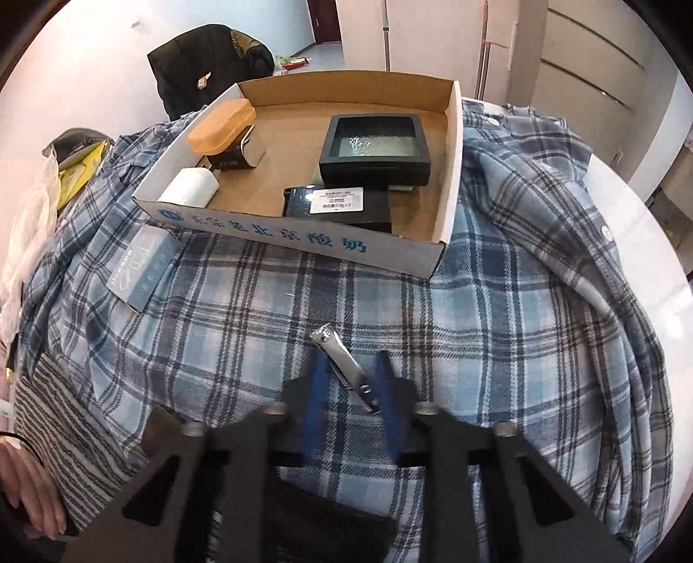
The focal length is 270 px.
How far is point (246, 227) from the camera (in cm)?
14.9
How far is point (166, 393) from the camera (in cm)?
12.9
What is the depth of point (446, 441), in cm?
5.6
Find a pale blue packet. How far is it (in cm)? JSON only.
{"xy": [141, 264], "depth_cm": 15.3}
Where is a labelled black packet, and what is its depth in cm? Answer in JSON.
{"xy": [338, 203], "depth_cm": 15.2}
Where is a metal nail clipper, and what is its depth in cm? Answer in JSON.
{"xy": [341, 368], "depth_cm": 12.5}
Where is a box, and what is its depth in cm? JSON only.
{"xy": [302, 242], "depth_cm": 14.8}
